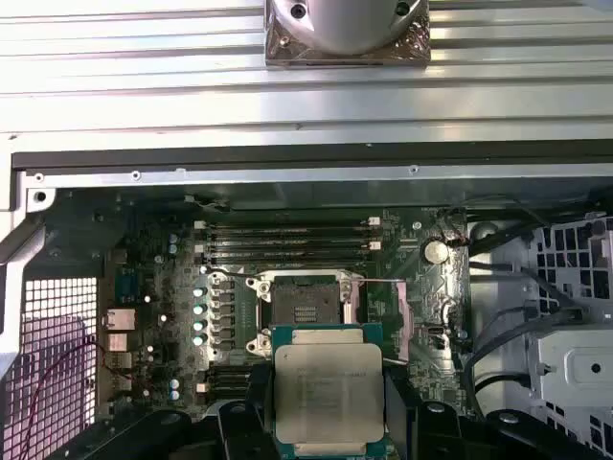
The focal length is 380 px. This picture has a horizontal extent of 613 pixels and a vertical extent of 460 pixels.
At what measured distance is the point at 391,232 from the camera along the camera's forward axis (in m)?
0.333

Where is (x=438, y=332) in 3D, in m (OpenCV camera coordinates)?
(0.110, 0.081, 0.313)

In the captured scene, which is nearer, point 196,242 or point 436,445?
point 436,445

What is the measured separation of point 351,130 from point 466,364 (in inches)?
8.99

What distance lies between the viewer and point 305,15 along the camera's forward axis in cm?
34.0

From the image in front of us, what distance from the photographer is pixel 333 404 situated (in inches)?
5.83

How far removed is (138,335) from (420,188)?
25.8cm

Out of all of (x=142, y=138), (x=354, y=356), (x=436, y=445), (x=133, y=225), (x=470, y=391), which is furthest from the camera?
(x=142, y=138)

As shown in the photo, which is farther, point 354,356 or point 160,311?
point 160,311

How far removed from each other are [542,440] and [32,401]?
0.865ft

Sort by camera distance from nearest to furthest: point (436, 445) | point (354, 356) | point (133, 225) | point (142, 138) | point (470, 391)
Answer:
point (436, 445) < point (354, 356) < point (470, 391) < point (133, 225) < point (142, 138)

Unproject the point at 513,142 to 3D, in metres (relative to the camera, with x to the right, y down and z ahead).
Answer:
(0.102, -0.045, 0.184)

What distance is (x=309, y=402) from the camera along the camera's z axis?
149mm

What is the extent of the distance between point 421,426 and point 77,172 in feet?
0.620

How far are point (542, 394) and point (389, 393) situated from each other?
16.2cm

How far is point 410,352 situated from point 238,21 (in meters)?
0.350

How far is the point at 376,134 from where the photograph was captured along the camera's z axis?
358 millimetres

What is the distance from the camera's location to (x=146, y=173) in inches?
7.44

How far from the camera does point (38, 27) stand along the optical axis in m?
0.374

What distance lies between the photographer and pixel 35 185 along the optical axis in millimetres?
189

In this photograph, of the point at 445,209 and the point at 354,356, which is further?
the point at 445,209

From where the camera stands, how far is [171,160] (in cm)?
18.8

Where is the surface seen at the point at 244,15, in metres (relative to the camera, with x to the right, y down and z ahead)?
(-0.059, -0.215, 0.371)
